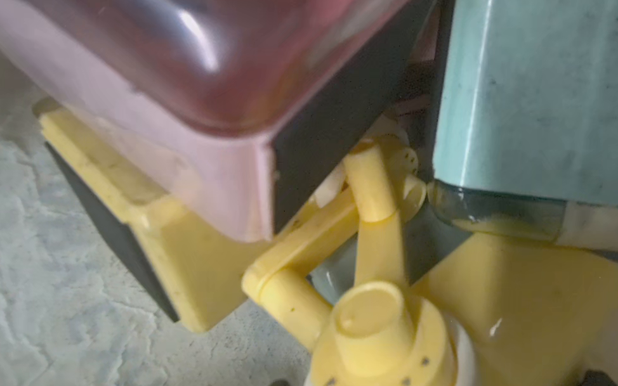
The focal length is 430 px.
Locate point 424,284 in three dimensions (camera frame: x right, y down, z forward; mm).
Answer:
(26, 19, 93)

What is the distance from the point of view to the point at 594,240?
100mm

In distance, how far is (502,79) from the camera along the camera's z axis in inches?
3.65

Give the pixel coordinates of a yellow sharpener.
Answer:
(514, 330)

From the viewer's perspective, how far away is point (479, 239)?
103mm

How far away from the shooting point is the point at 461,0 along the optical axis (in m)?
0.094

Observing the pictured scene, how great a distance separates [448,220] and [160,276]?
0.071 meters

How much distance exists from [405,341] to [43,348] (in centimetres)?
11.8

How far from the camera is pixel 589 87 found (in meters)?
0.091

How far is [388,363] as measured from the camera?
0.070 meters

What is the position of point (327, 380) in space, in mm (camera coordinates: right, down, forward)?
(4, 29, 75)

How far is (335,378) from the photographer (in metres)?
0.074

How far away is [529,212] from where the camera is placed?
98 mm

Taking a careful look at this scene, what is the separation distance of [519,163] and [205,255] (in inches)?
3.08
